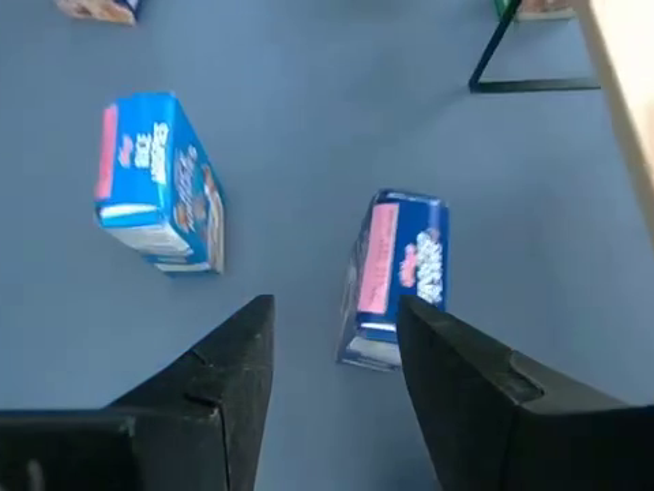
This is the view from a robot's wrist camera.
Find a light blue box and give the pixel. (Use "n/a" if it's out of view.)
(161, 177)
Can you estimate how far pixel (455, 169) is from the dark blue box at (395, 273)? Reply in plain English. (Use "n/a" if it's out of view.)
The 3D distance between the dark blue box at (395, 273) and pixel (455, 169) comes to 0.200 metres.
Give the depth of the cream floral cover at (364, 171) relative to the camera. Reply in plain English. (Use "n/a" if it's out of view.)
n/a
